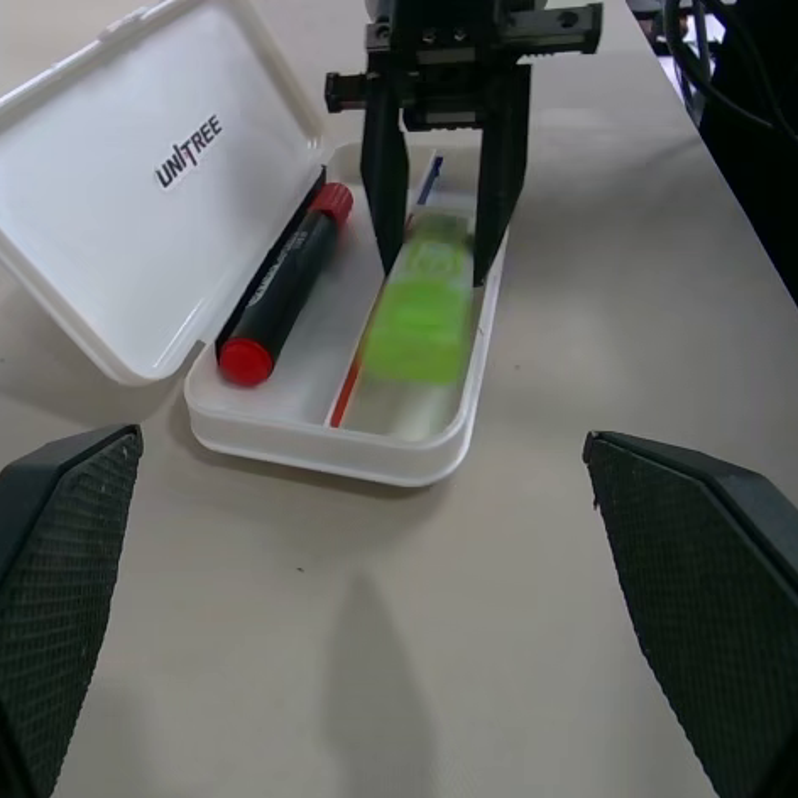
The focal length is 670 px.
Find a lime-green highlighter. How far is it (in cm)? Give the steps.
Location: (420, 328)
Edge pixels: (384, 290), (471, 303)
Apparent span = √((471 − 384)² + (303 − 290)²) = 88 px
Physical span ≈ 2.8 cm
Depth = focal length × physical span ÷ apparent span = 670 × 2.8 ÷ 88 = 21.3 cm
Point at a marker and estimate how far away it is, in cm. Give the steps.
Location: (259, 337)
Edge pixels: (265, 272), (309, 294)
Apparent span = √((309 − 265)² + (294 − 272)²) = 49 px
Physical span ≈ 1.7 cm
Depth = focal length × physical span ÷ apparent span = 670 × 1.7 ÷ 49 = 23.2 cm
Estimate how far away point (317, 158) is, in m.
0.325
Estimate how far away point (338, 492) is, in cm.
19.5
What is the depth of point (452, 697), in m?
0.147
